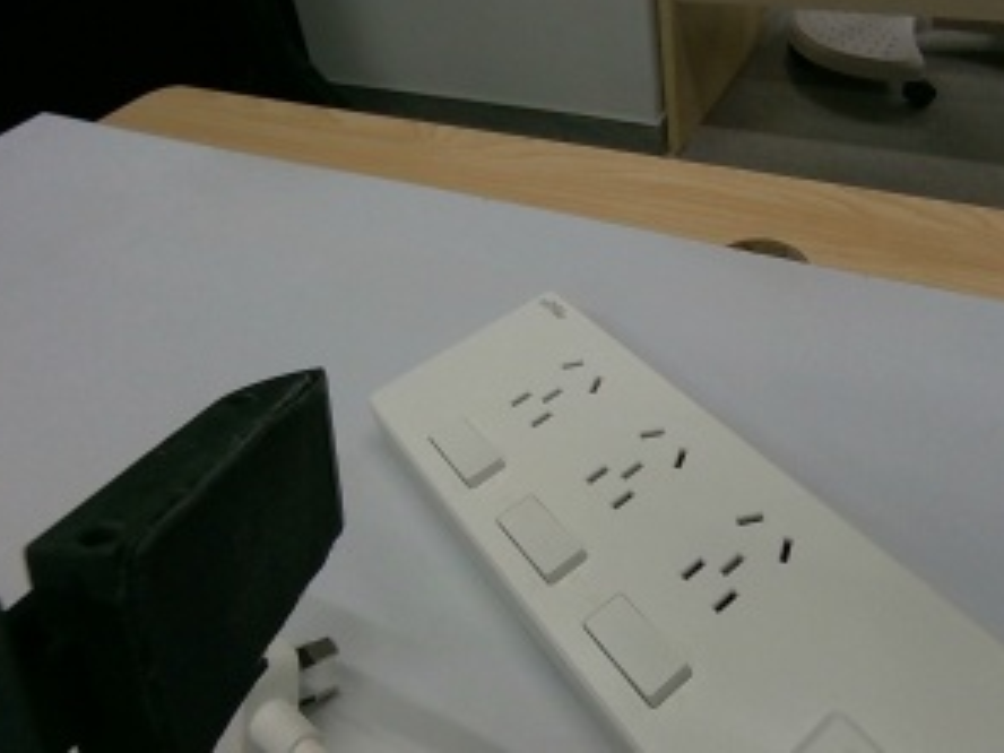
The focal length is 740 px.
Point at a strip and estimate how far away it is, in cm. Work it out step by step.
Pixel: (659, 534)
Endpoints: (597, 700), (778, 472)
Apparent span = sqrt((778 - 597)^2 + (700 - 472)^2) = 291 px
Actual span: about 8.4 cm
Distance = focal length * actual span / apparent span = 740 * 8.4 / 291 = 21.4 cm
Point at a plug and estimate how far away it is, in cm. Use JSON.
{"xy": [293, 686], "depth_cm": 19.0}
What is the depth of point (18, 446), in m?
0.302
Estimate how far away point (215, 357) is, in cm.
33.0
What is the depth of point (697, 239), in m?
0.387
